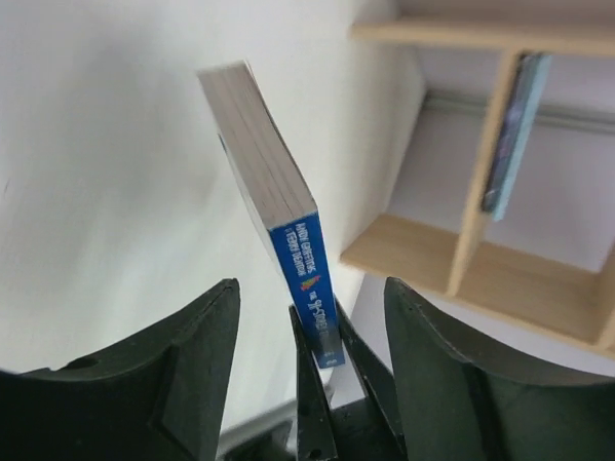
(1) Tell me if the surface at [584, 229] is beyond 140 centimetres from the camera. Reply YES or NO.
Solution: NO.
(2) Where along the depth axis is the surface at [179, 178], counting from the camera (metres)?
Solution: 0.364
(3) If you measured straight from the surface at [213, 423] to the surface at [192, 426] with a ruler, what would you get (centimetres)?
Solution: 1.9
